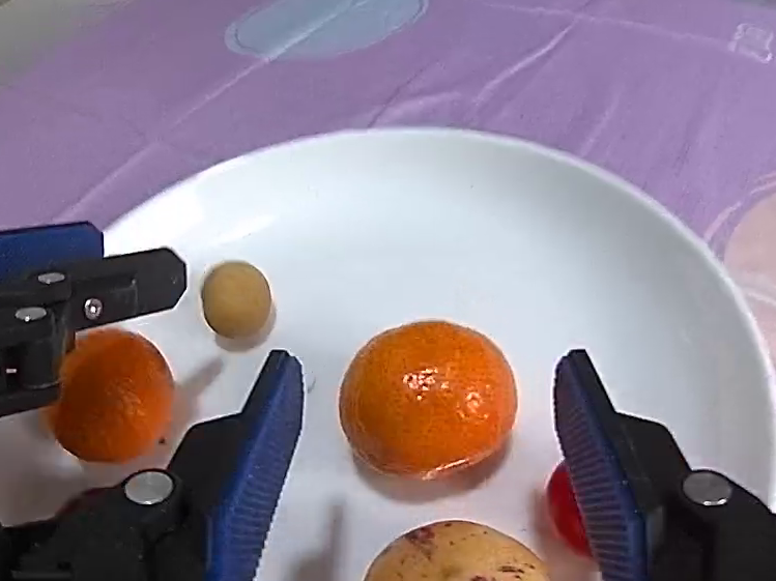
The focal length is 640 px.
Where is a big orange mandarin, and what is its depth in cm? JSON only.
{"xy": [427, 399], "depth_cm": 15.3}
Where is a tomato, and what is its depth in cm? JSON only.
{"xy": [553, 497], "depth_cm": 15.8}
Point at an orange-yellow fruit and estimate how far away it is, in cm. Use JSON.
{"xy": [111, 413], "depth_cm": 16.9}
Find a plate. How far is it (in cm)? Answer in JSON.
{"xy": [370, 231], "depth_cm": 26.2}
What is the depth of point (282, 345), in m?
0.227
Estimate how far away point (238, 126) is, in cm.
36.8
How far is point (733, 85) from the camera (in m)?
0.348
